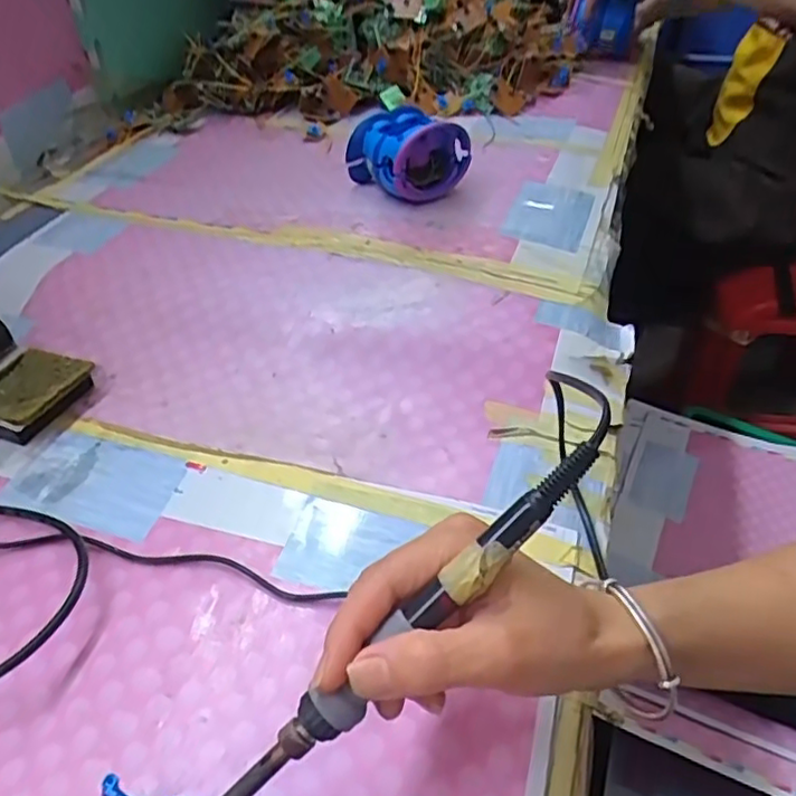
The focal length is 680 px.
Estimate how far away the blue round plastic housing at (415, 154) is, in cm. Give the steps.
Endpoints: (352, 133), (464, 175)
Physical size: about 10.9 cm
Size in the image = sqrt((464 - 352)^2 + (175 - 133)^2) = 120 px
Distance from the camera = focal length * physical size / size in the image = 680 * 10.9 / 120 = 61.8 cm
